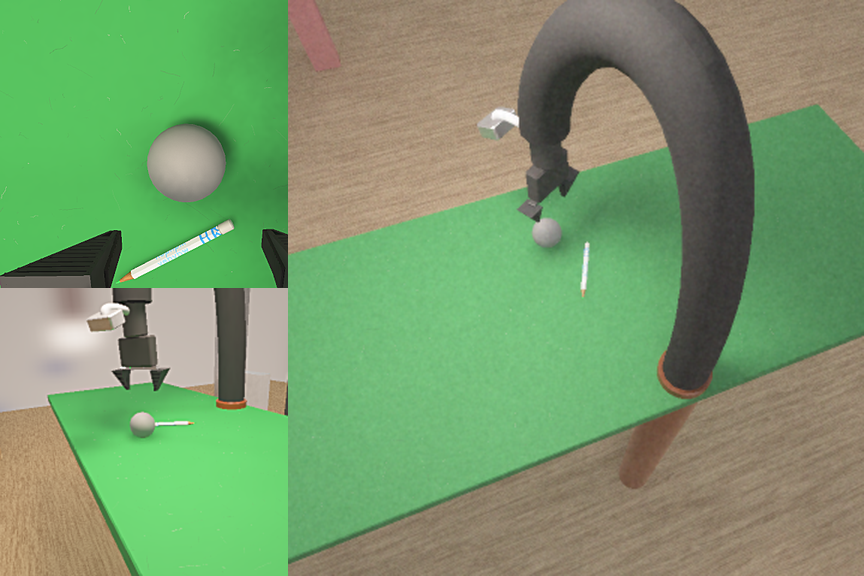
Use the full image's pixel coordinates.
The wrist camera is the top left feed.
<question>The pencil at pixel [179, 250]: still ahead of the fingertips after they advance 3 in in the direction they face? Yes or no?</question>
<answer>Yes</answer>
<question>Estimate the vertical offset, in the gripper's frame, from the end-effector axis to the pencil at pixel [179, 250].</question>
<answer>3.1 in down</answer>
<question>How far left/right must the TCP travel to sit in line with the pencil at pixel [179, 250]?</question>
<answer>0.3 in to the left</answer>
